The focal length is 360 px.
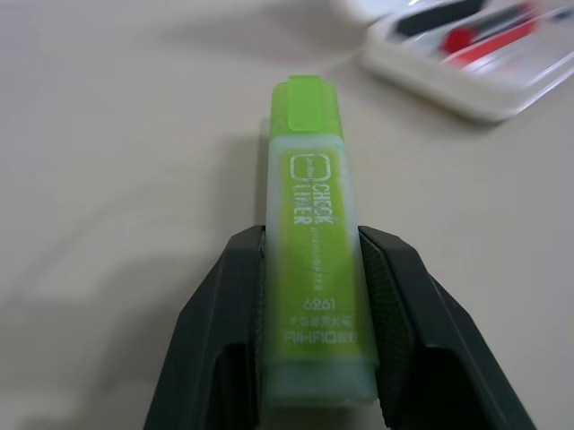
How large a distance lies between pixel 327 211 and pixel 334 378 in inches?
1.65

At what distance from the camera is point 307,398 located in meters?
0.07

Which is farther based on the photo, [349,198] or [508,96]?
[508,96]

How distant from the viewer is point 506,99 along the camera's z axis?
15.2cm

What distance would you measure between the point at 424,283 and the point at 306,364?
2.9cm

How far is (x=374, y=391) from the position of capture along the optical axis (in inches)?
2.81

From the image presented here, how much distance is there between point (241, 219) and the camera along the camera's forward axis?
0.406 feet

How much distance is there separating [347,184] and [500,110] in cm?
9.9

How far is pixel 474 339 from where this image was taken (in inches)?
2.44

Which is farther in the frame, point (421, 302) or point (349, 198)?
point (349, 198)

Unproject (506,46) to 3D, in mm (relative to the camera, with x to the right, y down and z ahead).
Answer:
(128, -100, 202)

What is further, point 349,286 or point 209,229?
point 209,229

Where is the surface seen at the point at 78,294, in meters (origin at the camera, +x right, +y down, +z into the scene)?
(-0.060, 0.022, 0.103)

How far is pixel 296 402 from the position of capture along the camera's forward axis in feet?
0.24

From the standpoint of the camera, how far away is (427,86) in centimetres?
17.1

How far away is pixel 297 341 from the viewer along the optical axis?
3.00 inches

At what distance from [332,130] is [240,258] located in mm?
64

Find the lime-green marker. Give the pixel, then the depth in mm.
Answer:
(314, 233), 91 mm
